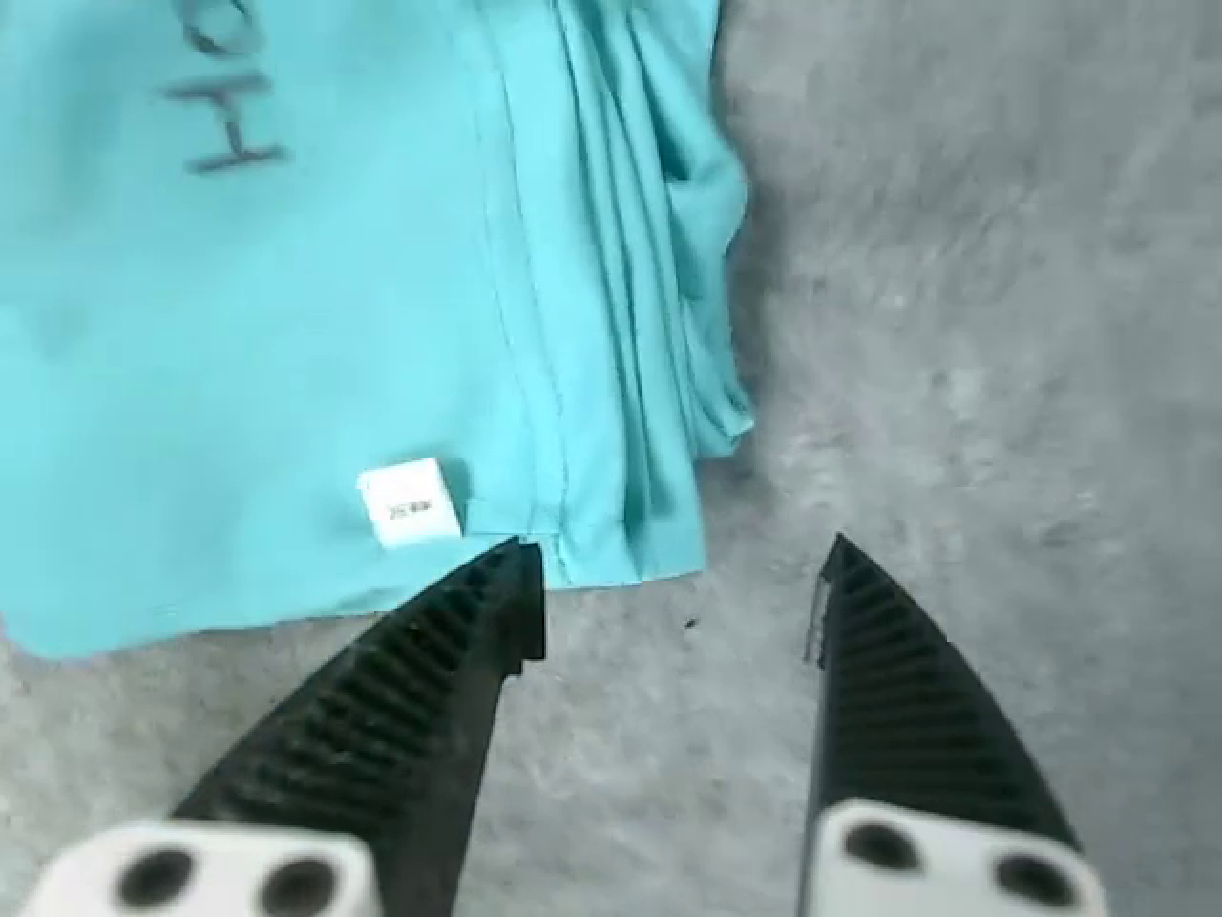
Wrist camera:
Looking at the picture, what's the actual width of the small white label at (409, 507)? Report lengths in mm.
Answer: Something like 18 mm.
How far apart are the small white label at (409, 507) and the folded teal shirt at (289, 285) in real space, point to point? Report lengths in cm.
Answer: About 4.9 cm apart.
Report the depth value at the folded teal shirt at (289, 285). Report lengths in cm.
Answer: About 16.9 cm from the camera.
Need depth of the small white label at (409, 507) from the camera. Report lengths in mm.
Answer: I'd estimate 177 mm.
